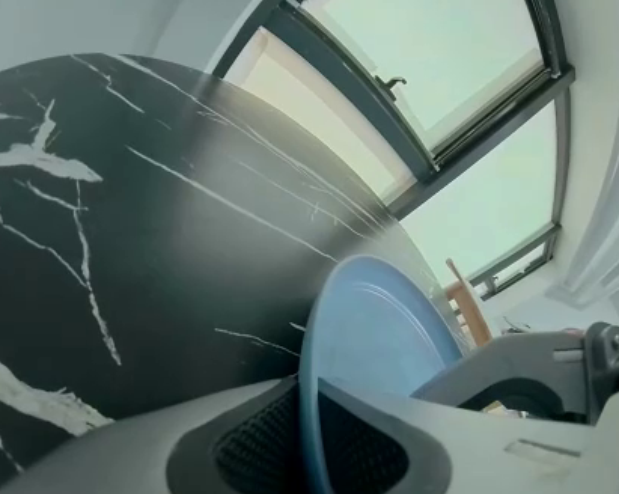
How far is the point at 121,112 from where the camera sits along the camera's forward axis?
0.135 metres

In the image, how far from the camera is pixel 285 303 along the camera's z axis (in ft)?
0.456

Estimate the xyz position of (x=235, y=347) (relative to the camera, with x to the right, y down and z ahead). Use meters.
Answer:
(-0.035, 0.047, 0.098)

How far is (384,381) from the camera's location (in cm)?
14.4

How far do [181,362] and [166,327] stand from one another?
1.6 cm

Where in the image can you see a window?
(454, 56)

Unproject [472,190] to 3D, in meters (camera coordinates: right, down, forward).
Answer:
(0.875, -0.320, 1.087)

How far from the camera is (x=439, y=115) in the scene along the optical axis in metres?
0.819

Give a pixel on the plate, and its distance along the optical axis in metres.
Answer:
(377, 333), 0.167 metres

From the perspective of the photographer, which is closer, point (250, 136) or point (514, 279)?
point (250, 136)

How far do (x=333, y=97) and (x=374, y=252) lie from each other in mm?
638

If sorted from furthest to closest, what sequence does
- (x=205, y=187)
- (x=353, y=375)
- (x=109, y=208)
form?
(x=205, y=187) → (x=353, y=375) → (x=109, y=208)

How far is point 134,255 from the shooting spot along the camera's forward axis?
0.090 metres

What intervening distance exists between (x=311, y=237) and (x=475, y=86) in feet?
3.469

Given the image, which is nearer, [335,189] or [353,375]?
[353,375]

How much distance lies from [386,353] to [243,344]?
115mm

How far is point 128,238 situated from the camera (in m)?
0.092

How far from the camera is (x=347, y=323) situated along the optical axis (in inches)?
5.88

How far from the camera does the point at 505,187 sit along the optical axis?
111.4 centimetres
